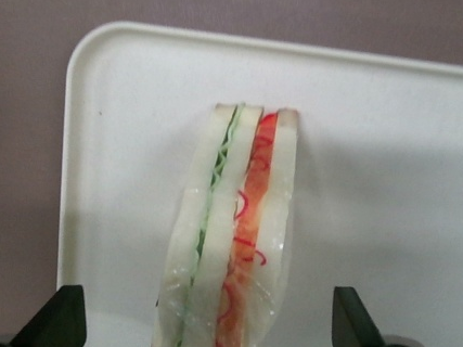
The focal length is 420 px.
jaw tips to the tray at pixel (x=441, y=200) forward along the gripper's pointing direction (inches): 2.8
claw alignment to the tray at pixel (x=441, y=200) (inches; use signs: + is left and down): [-4.8, -0.7]
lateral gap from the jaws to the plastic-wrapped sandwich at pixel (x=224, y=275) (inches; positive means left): -0.2
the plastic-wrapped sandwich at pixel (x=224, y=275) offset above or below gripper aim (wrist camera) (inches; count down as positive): -0.4
